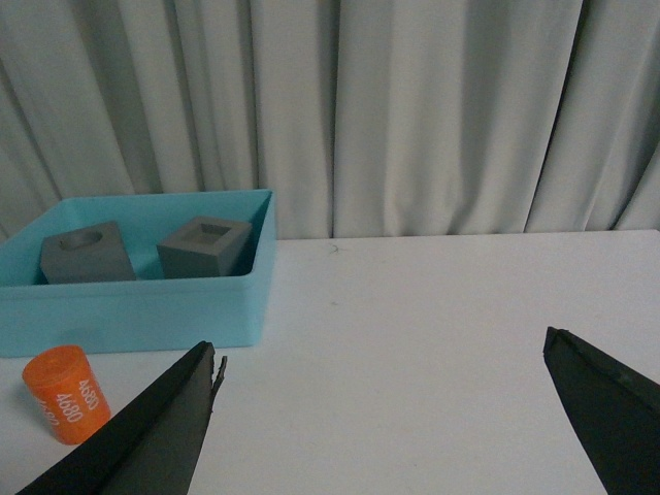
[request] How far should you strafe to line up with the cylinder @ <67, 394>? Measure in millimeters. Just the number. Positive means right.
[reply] -229
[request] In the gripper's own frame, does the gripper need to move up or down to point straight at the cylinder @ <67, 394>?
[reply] down
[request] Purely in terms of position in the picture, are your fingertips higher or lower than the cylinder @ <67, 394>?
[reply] higher
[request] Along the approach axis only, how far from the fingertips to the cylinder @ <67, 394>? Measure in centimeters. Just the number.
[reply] 15.9
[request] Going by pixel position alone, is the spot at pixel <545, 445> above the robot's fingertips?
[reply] no
